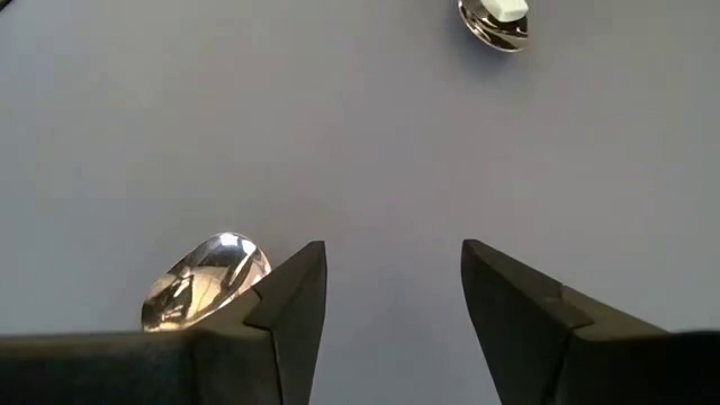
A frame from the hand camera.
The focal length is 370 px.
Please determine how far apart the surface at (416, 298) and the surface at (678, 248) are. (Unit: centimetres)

~12.4 centimetres

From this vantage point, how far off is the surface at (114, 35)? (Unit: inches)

~6.9 inches

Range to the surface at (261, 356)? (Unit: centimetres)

~5.4 centimetres

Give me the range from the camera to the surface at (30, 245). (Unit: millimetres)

~145 millimetres

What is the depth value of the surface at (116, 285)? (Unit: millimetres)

~142 millimetres

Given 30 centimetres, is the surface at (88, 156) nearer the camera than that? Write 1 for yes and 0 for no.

1

